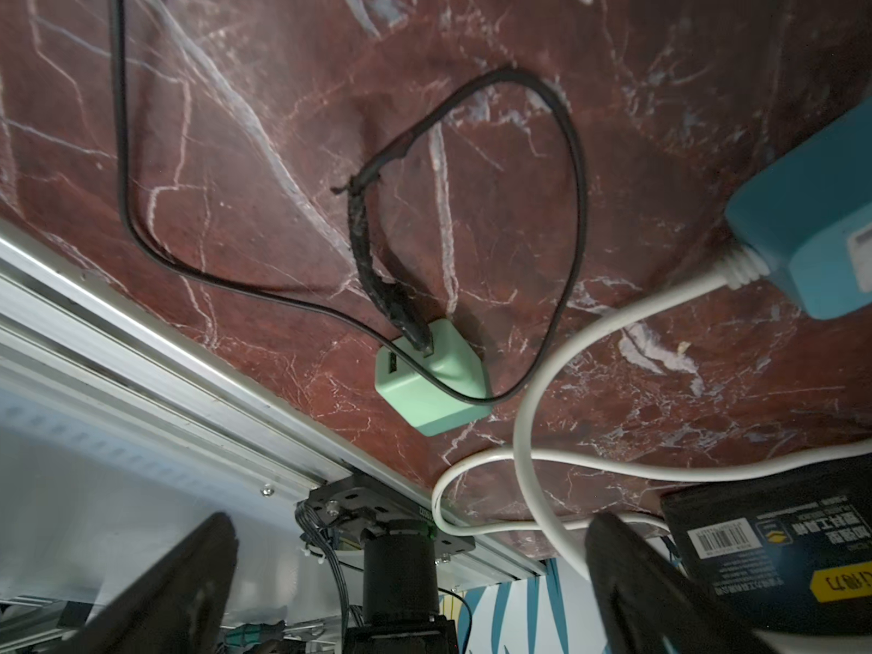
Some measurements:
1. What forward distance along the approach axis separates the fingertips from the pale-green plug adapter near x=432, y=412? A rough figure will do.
3 inches.
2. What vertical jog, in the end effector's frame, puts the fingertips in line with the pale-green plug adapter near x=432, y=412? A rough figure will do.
1 inch down.
